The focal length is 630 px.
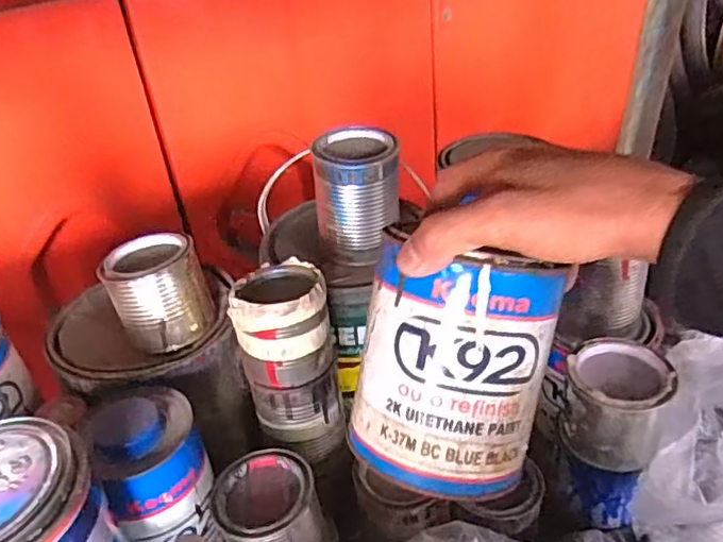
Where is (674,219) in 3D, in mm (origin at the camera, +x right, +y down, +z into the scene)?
(128, -21, 264)

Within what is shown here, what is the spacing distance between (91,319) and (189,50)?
48.0 cm

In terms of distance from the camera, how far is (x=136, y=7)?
0.80 metres

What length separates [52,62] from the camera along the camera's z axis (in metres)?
0.80

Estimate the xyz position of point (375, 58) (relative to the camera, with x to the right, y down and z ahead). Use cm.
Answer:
(2.3, -34.4, 101.8)

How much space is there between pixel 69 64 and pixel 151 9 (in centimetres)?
13.0

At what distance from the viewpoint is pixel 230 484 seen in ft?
1.51

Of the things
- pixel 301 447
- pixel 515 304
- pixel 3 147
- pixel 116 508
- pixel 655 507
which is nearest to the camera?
pixel 515 304

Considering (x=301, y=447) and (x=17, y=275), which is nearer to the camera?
(x=301, y=447)

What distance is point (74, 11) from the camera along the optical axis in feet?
2.56

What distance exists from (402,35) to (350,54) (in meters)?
0.10

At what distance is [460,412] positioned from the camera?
0.33 metres

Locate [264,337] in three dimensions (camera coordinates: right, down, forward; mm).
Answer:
(-71, 49, 455)

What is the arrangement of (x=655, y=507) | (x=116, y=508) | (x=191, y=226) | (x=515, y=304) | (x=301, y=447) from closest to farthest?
(x=515, y=304) → (x=116, y=508) → (x=655, y=507) → (x=301, y=447) → (x=191, y=226)

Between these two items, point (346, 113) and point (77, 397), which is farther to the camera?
point (346, 113)

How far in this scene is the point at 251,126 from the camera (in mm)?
967

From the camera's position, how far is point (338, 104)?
1.02m

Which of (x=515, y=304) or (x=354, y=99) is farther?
(x=354, y=99)

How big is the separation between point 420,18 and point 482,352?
850 millimetres

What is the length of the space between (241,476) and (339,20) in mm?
735

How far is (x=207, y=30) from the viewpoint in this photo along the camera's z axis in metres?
0.87

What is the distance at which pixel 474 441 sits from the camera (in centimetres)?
32.9

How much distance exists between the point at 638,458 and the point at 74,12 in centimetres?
79.8
